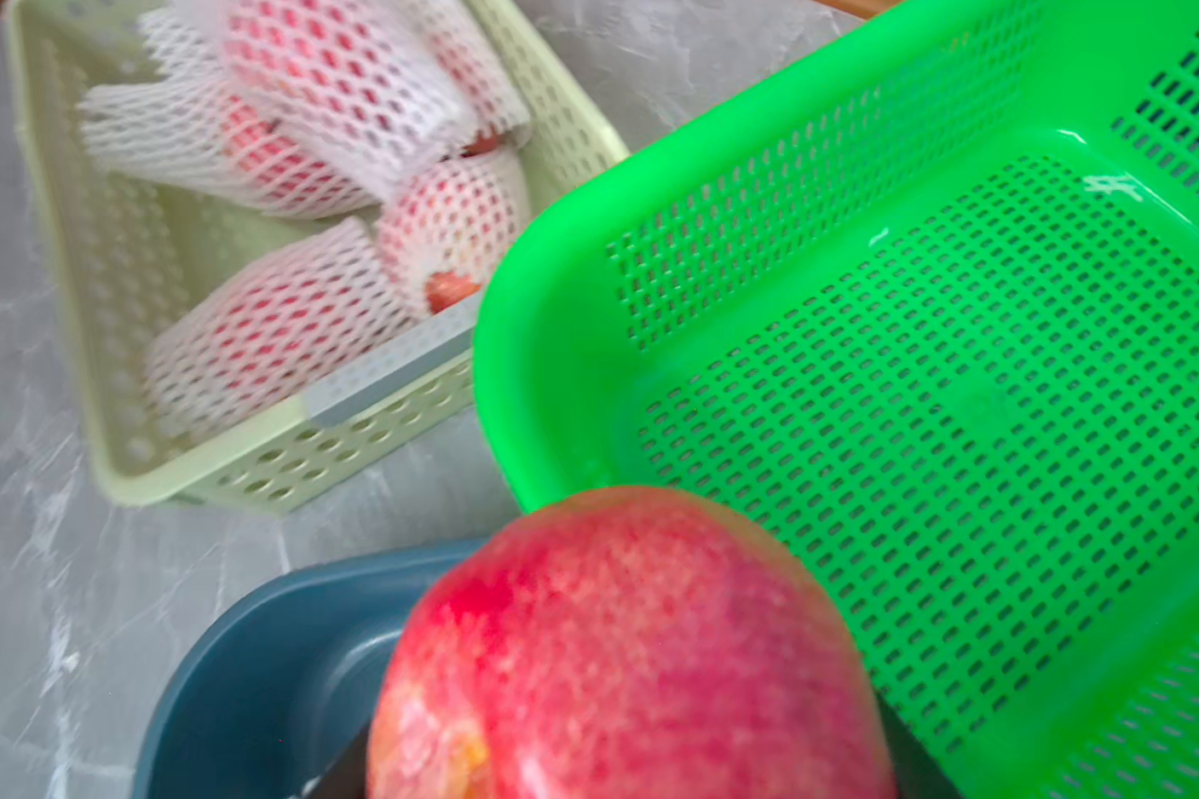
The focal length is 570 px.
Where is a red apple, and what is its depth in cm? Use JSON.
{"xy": [627, 718], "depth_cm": 5.8}
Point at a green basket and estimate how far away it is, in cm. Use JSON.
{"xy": [1024, 302], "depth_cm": 28.5}
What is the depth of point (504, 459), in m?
0.171
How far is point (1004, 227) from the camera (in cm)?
30.1
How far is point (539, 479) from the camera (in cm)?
16.7
